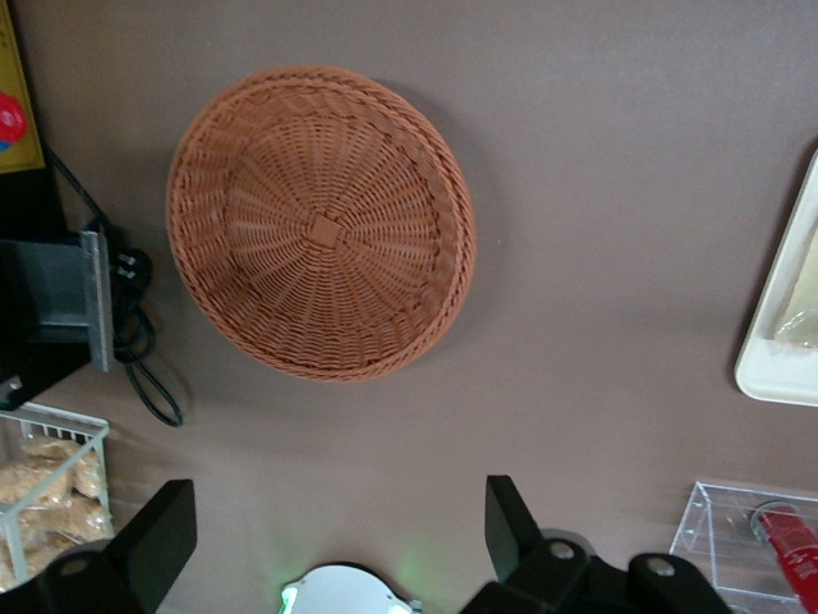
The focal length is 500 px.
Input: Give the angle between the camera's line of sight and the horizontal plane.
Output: 66 degrees
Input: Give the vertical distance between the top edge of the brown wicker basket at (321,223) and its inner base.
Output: 4.5 cm
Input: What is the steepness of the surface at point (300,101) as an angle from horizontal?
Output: 54 degrees
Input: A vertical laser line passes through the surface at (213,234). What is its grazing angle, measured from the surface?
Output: 35 degrees
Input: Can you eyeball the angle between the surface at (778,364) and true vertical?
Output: 88 degrees
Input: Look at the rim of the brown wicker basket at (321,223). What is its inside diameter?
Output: 27.3 cm
